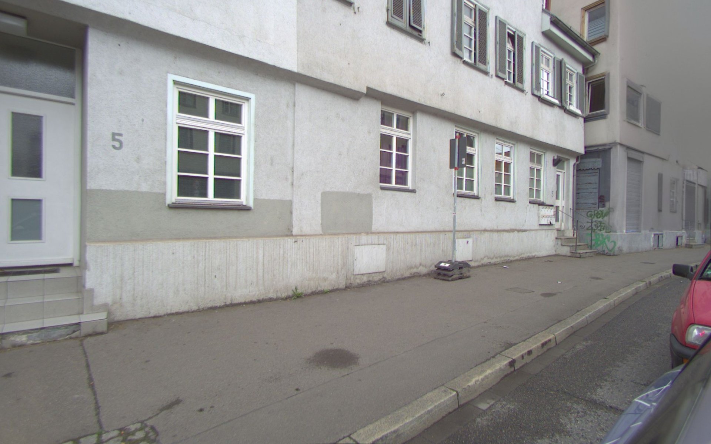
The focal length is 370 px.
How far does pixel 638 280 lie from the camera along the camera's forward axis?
26.0ft

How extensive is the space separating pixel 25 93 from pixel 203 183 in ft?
7.56

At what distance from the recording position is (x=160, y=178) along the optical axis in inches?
190

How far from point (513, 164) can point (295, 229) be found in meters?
7.68

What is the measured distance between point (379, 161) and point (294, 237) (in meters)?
2.82

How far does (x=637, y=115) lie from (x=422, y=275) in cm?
1185

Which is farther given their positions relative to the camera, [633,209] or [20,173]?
[633,209]

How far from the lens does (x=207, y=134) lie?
5251 millimetres

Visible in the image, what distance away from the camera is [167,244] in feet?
15.5

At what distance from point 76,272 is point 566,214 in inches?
571

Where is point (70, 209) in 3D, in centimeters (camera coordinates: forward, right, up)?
(496, -378, 11)

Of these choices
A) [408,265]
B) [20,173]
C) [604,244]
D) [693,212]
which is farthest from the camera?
[693,212]

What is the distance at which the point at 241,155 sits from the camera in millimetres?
5571

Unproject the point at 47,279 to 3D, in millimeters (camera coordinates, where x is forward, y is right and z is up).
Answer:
(4164, -3435, -673)

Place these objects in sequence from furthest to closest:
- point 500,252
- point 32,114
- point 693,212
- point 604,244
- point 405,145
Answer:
point 693,212, point 604,244, point 500,252, point 405,145, point 32,114

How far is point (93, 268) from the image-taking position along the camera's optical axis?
4.20 m

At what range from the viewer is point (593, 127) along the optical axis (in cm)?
1389

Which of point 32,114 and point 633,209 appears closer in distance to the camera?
point 32,114

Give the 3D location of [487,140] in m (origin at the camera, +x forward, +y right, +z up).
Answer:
(9.89, 3.68, 2.01)

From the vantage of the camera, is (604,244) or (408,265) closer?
(408,265)

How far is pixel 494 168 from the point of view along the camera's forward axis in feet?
33.0

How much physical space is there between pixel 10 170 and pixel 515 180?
11.1m

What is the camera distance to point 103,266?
4.27m
